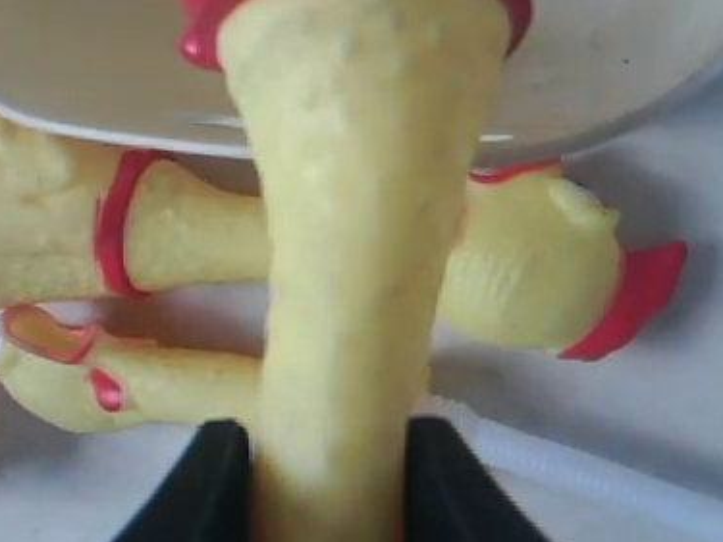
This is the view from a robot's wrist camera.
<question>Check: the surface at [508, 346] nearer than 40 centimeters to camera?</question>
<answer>yep</answer>
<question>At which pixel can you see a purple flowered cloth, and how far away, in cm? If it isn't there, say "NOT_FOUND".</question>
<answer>NOT_FOUND</answer>
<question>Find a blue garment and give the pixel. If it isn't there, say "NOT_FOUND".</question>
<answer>NOT_FOUND</answer>
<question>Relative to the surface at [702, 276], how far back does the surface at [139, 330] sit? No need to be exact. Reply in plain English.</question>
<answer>by 6 centimeters</answer>
